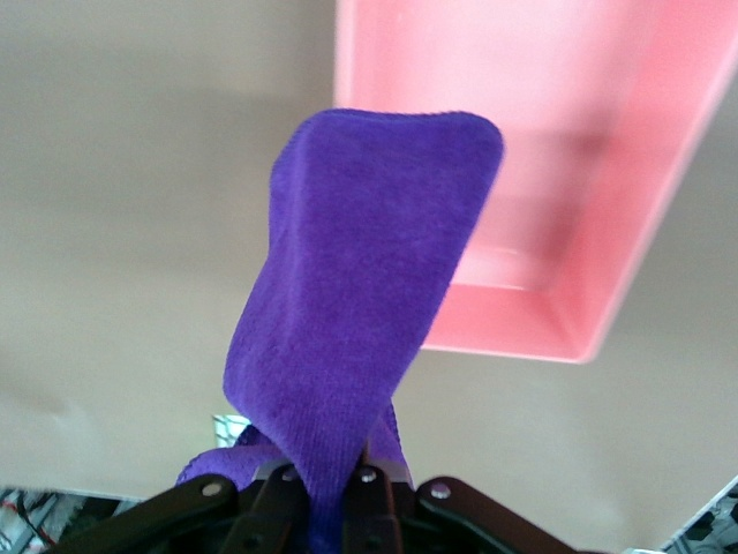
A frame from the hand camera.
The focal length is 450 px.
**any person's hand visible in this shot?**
No, there's no hand in view.

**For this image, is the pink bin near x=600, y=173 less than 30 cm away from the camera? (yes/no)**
no

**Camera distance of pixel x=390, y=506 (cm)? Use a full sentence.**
The distance from the camera to pixel x=390, y=506 comes out to 10.4 cm.

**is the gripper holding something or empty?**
It's holding something, pinched between its jaws.

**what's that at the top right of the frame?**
It's a pink plastic bin.

